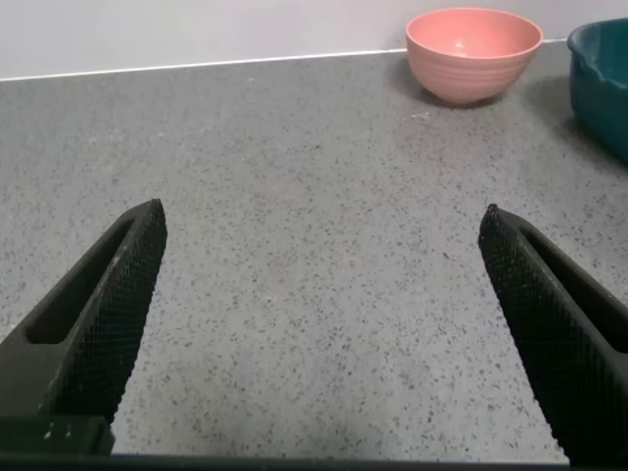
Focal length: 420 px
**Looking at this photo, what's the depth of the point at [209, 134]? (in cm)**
That's 48.0 cm.

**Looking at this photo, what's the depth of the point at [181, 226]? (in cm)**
That's 37.3 cm.

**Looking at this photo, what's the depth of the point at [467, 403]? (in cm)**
That's 26.2 cm.

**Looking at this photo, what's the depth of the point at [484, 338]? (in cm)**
That's 29.4 cm.

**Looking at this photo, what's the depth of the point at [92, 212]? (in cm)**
That's 38.8 cm.

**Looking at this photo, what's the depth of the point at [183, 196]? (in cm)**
That's 40.3 cm.

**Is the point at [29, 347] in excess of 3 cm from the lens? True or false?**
true

